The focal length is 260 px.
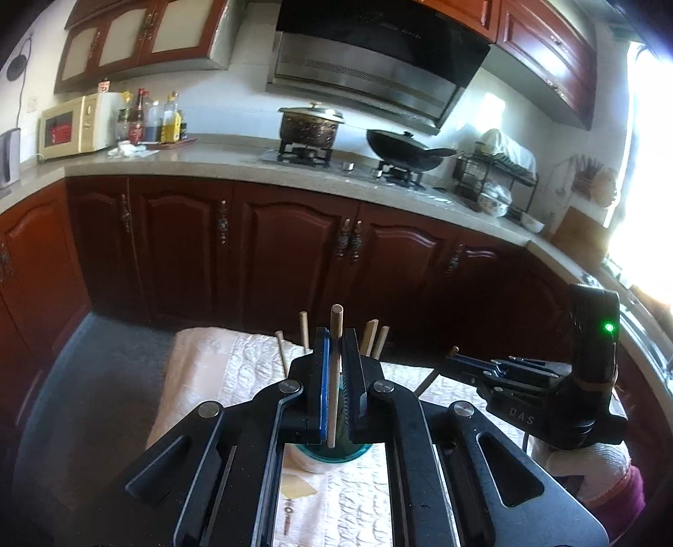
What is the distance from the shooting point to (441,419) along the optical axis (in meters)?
0.068

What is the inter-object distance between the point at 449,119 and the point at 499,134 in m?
0.284

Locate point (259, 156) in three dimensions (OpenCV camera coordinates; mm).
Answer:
(-256, -416, 816)

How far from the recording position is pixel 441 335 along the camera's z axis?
115.2 centimetres

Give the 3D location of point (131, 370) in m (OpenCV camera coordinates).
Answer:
(-0.862, 0.407, 0.802)

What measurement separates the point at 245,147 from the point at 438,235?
0.871 meters

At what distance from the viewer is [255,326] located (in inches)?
40.03

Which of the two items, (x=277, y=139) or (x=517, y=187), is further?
(x=517, y=187)

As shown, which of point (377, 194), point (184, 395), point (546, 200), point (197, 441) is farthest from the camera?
point (546, 200)

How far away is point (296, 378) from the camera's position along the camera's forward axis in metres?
0.089

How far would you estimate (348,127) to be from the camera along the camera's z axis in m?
1.123

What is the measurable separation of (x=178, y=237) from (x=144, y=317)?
493mm

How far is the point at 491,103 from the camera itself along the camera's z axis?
1.019 m

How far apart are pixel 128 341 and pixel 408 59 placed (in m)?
1.803

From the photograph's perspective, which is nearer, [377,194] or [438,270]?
[377,194]

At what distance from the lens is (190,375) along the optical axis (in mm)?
371

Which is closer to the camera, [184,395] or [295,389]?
[295,389]

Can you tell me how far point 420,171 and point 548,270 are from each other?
0.675m

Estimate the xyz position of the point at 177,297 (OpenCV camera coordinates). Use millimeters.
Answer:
(-624, 89, 907)

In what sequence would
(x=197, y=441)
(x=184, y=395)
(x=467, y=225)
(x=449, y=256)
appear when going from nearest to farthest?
(x=197, y=441) → (x=184, y=395) → (x=467, y=225) → (x=449, y=256)

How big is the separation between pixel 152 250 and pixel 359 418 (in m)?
0.991

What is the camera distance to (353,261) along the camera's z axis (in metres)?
0.889

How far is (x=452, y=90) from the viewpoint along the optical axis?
901 mm
